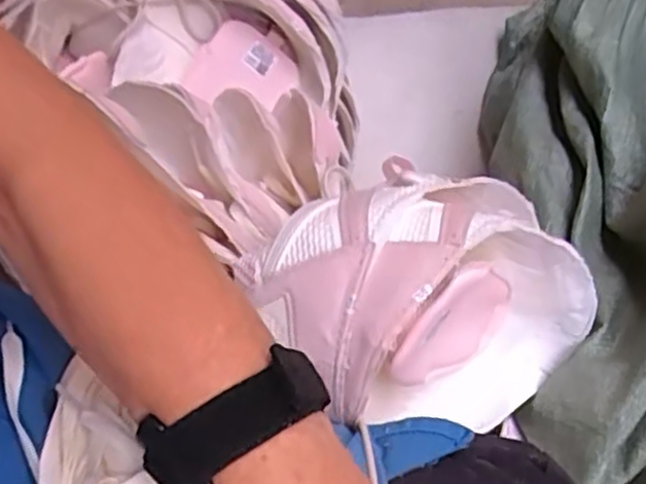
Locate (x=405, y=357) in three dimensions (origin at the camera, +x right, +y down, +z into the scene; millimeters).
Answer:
(47, 65, 407)

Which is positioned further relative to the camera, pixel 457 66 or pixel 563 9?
pixel 457 66

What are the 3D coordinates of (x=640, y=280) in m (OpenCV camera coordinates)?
(0.259, 0.030, 0.572)

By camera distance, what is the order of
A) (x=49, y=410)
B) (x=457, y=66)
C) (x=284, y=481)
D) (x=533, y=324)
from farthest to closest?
(x=457, y=66), (x=533, y=324), (x=49, y=410), (x=284, y=481)

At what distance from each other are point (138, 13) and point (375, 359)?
17.09 inches

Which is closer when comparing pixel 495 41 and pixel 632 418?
pixel 632 418

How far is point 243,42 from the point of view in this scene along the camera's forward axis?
2.243 feet

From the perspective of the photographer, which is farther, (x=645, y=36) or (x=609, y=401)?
(x=645, y=36)

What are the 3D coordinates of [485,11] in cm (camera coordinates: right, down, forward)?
(21.5, -30.4, 97.3)

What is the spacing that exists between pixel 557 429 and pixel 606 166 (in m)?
0.248

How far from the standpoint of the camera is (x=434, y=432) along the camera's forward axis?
1.187 ft

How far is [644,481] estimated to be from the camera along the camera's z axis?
18.68 inches

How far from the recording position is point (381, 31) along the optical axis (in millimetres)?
1003

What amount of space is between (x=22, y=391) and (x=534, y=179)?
0.458m

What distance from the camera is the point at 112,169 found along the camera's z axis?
0.265 meters

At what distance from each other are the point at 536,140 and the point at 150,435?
51.4 centimetres

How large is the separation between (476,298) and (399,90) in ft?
1.913

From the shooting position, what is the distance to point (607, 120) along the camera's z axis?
62.9 cm

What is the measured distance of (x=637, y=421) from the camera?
0.458 meters

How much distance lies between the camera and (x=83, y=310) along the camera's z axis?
25.4 cm

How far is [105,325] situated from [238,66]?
18.68 inches

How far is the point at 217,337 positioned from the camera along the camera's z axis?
0.251 m

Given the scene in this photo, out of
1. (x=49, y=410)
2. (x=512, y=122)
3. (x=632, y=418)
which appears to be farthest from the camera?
(x=512, y=122)
